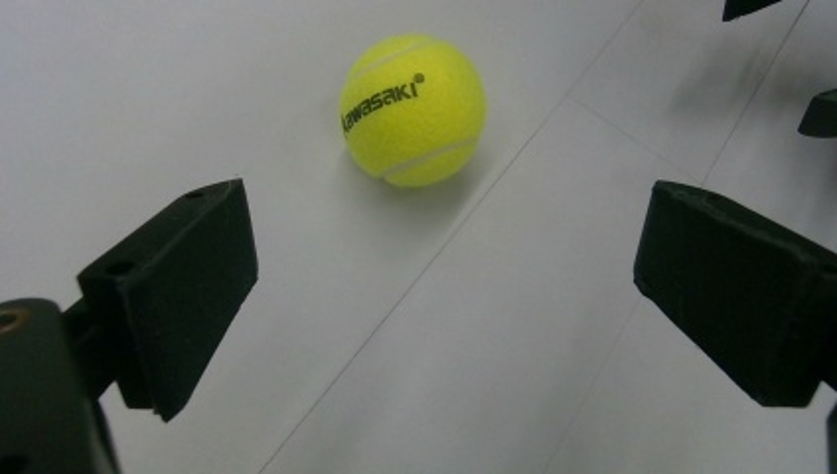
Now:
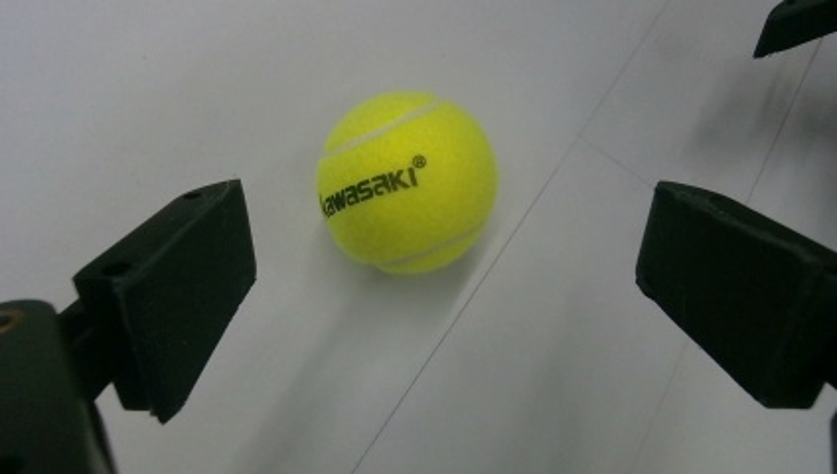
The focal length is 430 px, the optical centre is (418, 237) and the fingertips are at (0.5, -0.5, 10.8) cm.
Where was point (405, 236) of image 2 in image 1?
[408, 138]
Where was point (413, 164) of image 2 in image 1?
[414, 80]
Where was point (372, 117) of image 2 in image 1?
[384, 49]
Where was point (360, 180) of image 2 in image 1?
[373, 94]
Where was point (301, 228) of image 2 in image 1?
[325, 158]
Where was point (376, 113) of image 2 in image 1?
[386, 45]
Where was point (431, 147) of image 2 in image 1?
[429, 68]
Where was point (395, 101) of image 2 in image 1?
[403, 38]
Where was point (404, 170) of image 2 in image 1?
[407, 84]
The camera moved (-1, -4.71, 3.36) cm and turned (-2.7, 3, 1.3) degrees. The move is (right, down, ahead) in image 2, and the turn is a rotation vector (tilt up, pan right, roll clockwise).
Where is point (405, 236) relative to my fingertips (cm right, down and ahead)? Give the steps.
Match in image 1: (408, 138)
Lens distortion: small
Corrected for the turn = (408, 138) rotated by (2.7, -3, -1.3) degrees = (383, 117)
Parallax in y = 117 - 236 = -119 px
Pixels from centre = 117 - 237 = -120 px
Depth = (focal length * move down - pixels from centre * move ahead) / parallax = (430 * (-4.71) - (-120) * 3.36) / (-119) = (-2025.3 - (-403.2)) / (-119) = -1622.1 / (-119) = 13.6 cm
Right of the camera = (x - centre x) * depth / focal length = (405 - 418) * 13.6 / 430 = -0.4 cm
Down from the camera = (y - centre y) * depth / focal length = (236 - 237) * 13.6 / 430 = 0.0 cm
Offset = (right, down, depth) - fingertips = (-0.4, 0.0, 13.6) - (0.5, -0.5, 10.8) = (-0.9, 0.5, 2.8) cm
Would the fingertips close on that exact spot? no
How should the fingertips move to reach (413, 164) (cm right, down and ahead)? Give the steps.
Match in image 1: (414, 80)
Lens distortion: small
Corrected for the turn = (414, 80) rotated by (2.7, -3, -1.3) degrees = (387, 57)
Parallax in y = 57 - 164 = -107 px
Pixels from centre = 57 - 237 = -180 px
Depth = (focal length * move down - pixels from centre * move ahead) / parallax = (430 * (-4.71) - (-180) * 3.36) / (-107) = (-2025.3 - (-604.8)) / (-107) = -1420.5 / (-107) = 13.3 cm
Right of the camera = (x - centre x) * depth / focal length = (413 - 418) * 13.3 / 430 = -0.2 cm
Down from the camera = (y - centre y) * depth / focal length = (164 - 237) * 13.3 / 430 = -2.3 cm
Offset = (right, down, depth) - fingertips = (-0.2, -2.3, 13.3) - (0.5, -0.5, 10.8) = (-0.7, -1.8, 2.5) cm
Would the fingertips close on that exact spot? no
